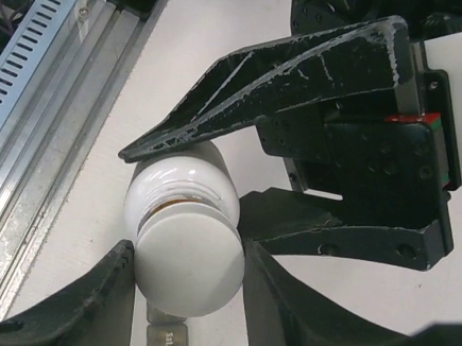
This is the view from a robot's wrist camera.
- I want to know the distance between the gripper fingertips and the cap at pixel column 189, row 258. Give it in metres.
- 0.011 m
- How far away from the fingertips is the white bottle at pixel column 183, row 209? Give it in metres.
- 0.019 m
